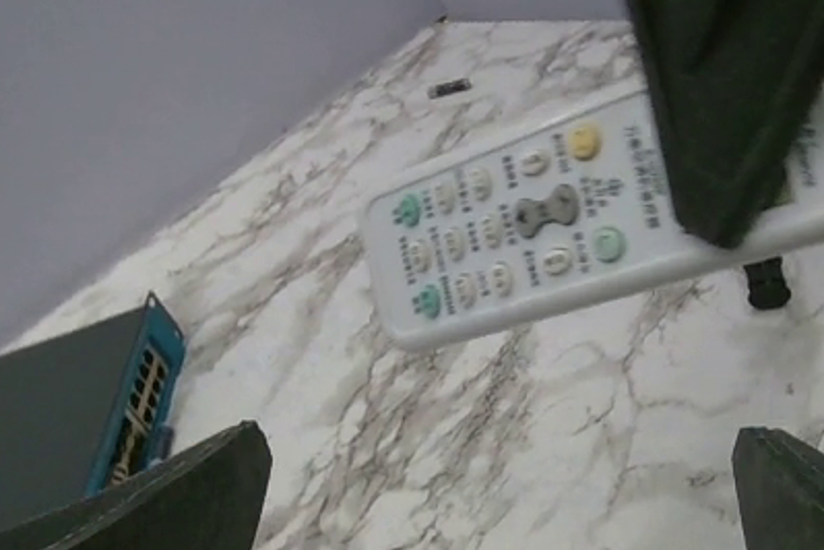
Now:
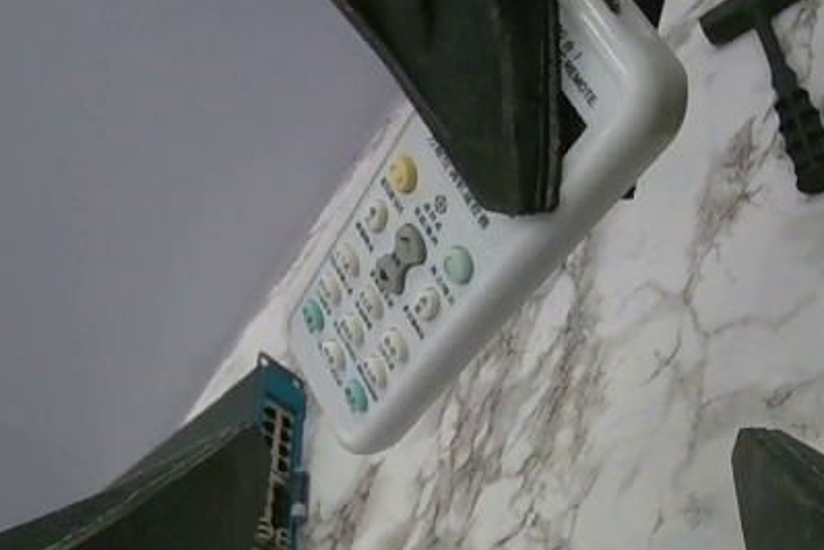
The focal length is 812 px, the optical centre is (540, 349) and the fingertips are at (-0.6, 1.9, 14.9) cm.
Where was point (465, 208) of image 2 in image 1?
[638, 203]
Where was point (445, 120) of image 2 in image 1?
[677, 135]
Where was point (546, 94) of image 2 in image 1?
[778, 162]
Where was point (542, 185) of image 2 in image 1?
[739, 227]
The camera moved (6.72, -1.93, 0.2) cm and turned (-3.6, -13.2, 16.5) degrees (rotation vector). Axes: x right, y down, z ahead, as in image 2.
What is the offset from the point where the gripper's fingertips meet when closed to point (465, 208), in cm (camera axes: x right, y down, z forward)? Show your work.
Match in image 1: (638, 203)
Lens distortion: small
Corrected for the turn = (638, 203) rotated by (3.6, 13.2, -16.5) degrees = (780, 90)
Parallax in x = 780 - 465 = 315 px
Pixels from centre = 780 - 540 = 240 px
Depth = (focal length · move right - pixels from centre · move ahead) / parallax = (812 · 6.72 - 240 · 0.2) / 315 = (5456.64 - 48) / 315 = 5408.64 / 315 = 17.2 cm
Right of the camera = (x - centre x) · depth / focal length = (465 - 540) · 17.2 / 812 = -1.6 cm
Down from the camera = (y - centre y) · depth / focal length = (208 - 349) · 17.2 / 812 = -3.0 cm
From the fingertips = (right, down, depth) - fingertips = (-1.6, -3.0, 17.2) - (-0.6, 1.9, 14.9) = (-1.0, -4.9, 2.3) cm
If I closed now, would that point be between the fingertips? no
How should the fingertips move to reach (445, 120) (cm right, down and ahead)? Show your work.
Match in image 1: (677, 135)
Lens distortion: small
Corrected for the turn = (677, 135) rotated by (3.6, 13.2, -16.5) degrees = (801, 4)
Parallax in x = 801 - 445 = 356 px
Pixels from centre = 801 - 540 = 261 px
Depth = (focal length · move right - pixels from centre · move ahead) / parallax = (812 · 6.72 - 261 · 0.2) / 356 = (5456.64 - 52.2) / 356 = 5404.44 / 356 = 15.2 cm
Right of the camera = (x - centre x) · depth / focal length = (445 - 540) · 15.2 / 812 = -1.8 cm
Down from the camera = (y - centre y) · depth / focal length = (120 - 349) · 15.2 / 812 = -4.3 cm
From the fingertips = (right, down, depth) - fingertips = (-1.8, -4.3, 15.2) - (-0.6, 1.9, 14.9) = (-1.2, -6.2, 0.3) cm
If I closed now, would that point be between the fingertips? no
